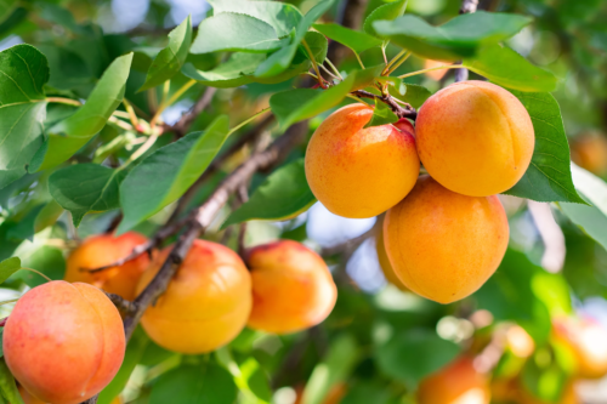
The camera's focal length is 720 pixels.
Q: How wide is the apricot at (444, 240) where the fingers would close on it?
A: 0.050 metres.
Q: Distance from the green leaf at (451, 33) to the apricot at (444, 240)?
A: 0.102 metres.
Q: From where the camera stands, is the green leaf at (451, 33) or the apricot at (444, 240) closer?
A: The green leaf.
